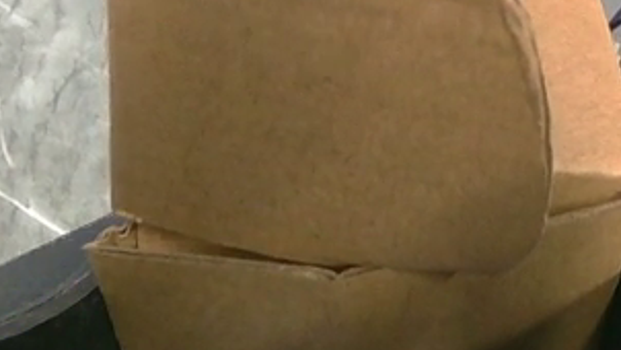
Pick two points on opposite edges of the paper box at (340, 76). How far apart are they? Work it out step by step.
Real size ≈ 5.7 cm
Opposite edges: (112, 76), (619, 76)
Size in pixels = 619 - 112 = 507 px
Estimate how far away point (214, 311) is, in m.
0.088
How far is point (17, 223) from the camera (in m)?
0.336
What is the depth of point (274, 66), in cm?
7.3
